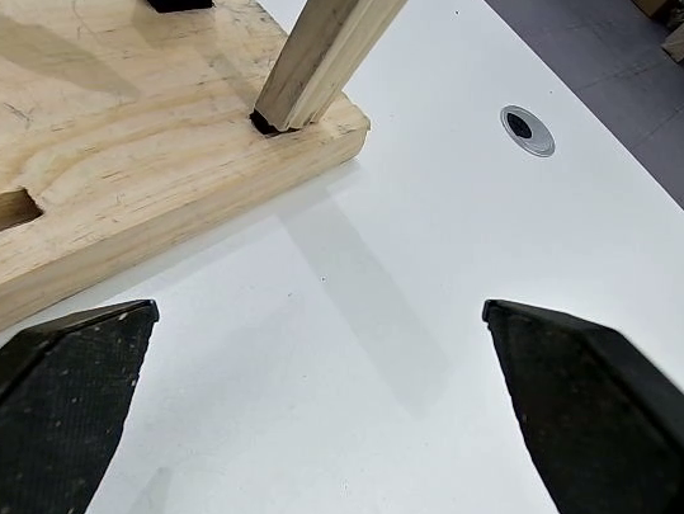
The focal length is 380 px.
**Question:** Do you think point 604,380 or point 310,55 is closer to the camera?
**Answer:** point 604,380

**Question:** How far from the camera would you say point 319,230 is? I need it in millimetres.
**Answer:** approx. 228mm

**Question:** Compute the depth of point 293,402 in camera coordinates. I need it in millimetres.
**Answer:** approx. 174mm

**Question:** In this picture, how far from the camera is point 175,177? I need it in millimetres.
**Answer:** approx. 172mm

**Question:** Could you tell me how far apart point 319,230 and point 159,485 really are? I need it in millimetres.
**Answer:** approx. 147mm

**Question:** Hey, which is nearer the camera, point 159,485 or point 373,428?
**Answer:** point 159,485

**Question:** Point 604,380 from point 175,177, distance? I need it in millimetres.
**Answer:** approx. 169mm

